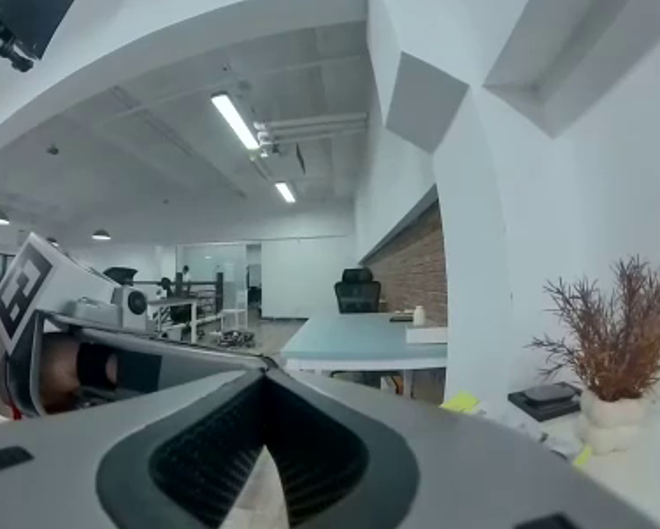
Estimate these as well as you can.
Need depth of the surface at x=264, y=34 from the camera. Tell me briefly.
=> Around 0.950 meters.
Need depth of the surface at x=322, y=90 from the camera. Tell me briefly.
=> Around 2.775 meters.
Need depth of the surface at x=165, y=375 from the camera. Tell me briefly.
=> Around 0.099 meters.
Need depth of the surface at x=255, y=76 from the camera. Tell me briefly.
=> Around 2.411 meters.
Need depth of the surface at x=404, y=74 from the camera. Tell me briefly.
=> Around 0.684 meters.
